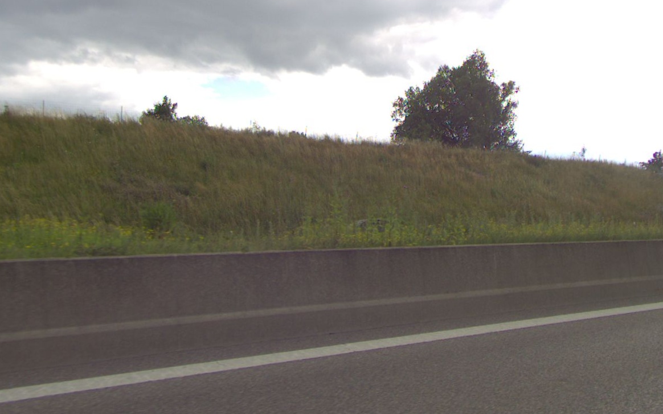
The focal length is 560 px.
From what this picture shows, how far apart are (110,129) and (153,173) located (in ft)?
19.9

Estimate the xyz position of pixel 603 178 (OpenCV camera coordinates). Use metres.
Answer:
(31.22, -3.14, 65.20)

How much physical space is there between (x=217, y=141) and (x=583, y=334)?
40181mm

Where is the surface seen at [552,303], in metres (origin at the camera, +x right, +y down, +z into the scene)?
(3.23, 1.35, 8.29)

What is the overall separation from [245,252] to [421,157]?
48.8 metres

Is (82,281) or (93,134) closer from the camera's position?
(82,281)

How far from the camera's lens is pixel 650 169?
252 feet

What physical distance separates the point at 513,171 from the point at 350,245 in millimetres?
55474

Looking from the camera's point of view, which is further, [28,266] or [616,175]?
[616,175]

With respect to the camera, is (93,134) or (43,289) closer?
(43,289)

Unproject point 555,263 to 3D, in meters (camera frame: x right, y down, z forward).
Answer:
(3.45, 0.83, 8.73)

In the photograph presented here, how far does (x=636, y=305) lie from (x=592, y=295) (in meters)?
0.69

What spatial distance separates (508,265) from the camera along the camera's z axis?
821 cm

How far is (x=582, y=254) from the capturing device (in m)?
9.19

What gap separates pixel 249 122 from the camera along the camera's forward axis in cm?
4827

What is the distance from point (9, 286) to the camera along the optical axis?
4866mm

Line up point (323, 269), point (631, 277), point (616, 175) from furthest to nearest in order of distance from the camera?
point (616, 175) → point (631, 277) → point (323, 269)

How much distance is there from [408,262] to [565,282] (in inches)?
120

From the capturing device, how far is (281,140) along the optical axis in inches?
1898

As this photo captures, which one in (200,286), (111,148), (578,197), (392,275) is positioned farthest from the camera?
(578,197)

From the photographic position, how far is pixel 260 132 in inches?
1919

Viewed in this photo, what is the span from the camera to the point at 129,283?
5393 mm

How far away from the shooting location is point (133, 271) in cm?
540
